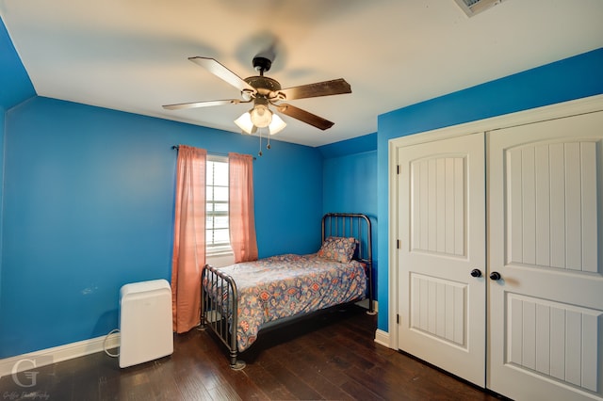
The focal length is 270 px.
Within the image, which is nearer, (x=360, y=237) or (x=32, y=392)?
(x=32, y=392)

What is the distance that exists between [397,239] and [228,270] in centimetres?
200

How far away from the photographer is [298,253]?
436 cm

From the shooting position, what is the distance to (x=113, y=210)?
2801mm

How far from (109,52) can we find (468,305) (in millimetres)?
3286

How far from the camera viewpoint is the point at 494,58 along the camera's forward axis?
1.81 m

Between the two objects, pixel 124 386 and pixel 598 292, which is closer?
pixel 598 292

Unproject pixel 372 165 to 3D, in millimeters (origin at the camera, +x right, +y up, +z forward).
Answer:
(1063, 528, 3971)

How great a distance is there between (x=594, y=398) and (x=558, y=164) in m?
1.52

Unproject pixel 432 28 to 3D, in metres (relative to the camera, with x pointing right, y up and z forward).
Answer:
(0.74, 0.97, 1.50)

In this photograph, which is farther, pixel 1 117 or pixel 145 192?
pixel 145 192

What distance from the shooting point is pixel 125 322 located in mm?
2396

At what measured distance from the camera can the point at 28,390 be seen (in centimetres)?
208

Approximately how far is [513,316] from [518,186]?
98cm

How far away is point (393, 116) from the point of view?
110 inches

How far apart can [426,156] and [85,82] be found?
9.95 ft

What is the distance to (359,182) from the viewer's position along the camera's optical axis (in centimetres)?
415

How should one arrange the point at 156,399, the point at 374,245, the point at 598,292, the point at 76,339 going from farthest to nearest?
the point at 374,245
the point at 76,339
the point at 156,399
the point at 598,292

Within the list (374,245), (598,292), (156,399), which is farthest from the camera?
(374,245)

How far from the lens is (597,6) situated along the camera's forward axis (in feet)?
4.37

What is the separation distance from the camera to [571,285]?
177 cm

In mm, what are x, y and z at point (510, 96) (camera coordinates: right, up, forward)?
(1595, 796, 2031)

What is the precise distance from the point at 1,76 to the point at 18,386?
2.38m
